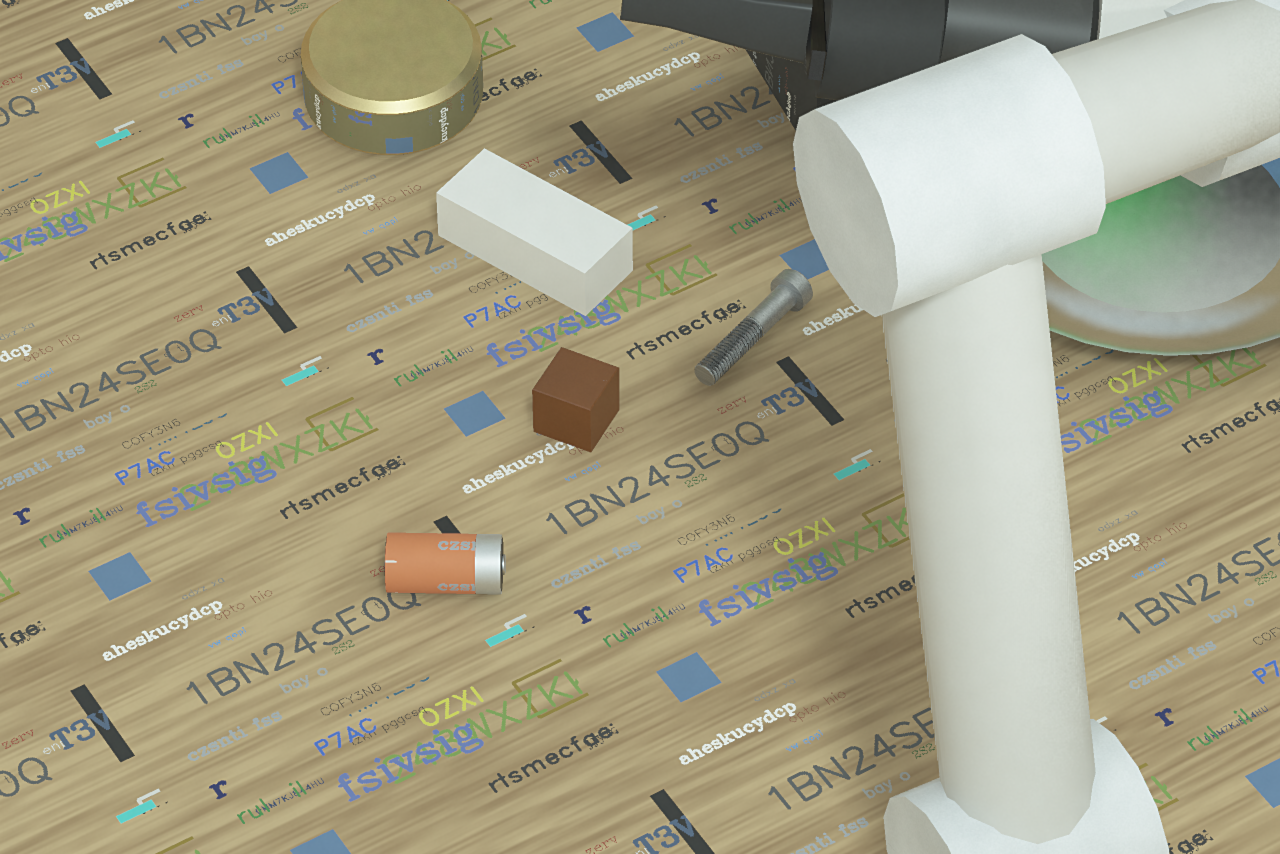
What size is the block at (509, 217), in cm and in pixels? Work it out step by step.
True size ≈ 9.3 cm
Edge pixels: (446, 183), (623, 279)
Size in the image = √((623 − 446)² + (279 − 183)²) = 201 px
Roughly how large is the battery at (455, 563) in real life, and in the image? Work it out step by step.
True size ≈ 5.2 cm
Edge pixels: (385, 562), (505, 564)
Size in the image = √((505 − 385)² + (564 − 562)²) = 120 px
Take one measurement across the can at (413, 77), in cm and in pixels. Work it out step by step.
True size ≈ 8.4 cm
Edge pixels: (302, 77), (482, 77)
Size in the image = 482 − 302 = 180 px
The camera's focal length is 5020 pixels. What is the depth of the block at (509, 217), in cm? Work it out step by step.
Distance = focal length × true size ÷ size in the image = 5020 × 9.3 ÷ 201 = 232.3 cm
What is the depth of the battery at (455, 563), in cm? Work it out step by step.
Distance = focal length × true size ÷ size in the image = 5020 × 5.2 ÷ 120 = 217.5 cm
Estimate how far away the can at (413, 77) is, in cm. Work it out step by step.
Distance = focal length × true size ÷ size in the image = 5020 × 8.4 ÷ 180 = 234.3 cm
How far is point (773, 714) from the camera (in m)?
2.131
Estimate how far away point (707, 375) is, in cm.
224.7
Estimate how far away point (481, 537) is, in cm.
216.5
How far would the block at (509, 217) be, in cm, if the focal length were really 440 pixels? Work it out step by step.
Distance = focal length × true size ÷ size in the image = 440 × 9.3 ÷ 201 = 20.4 cm
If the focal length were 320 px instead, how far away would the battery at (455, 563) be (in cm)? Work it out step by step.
Distance = focal length × true size ÷ size in the image = 320 × 5.2 ÷ 120 = 13.9 cm
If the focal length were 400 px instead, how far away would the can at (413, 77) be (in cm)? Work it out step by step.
Distance = focal length × true size ÷ size in the image = 400 × 8.4 ÷ 180 = 18.7 cm
